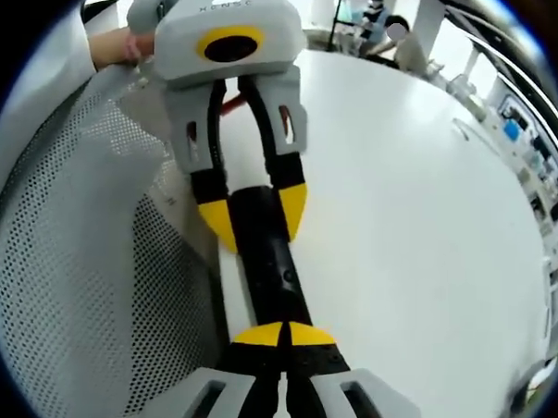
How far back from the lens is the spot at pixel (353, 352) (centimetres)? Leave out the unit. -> 11.2
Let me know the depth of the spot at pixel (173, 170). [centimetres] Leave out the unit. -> 19.4
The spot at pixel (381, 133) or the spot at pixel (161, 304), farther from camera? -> spot at pixel (381, 133)
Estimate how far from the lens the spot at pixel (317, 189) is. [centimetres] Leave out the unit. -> 18.8
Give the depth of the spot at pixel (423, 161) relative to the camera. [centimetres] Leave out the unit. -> 23.0
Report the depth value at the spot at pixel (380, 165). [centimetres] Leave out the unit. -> 21.3
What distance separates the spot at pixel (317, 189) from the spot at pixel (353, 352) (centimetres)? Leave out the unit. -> 15.1
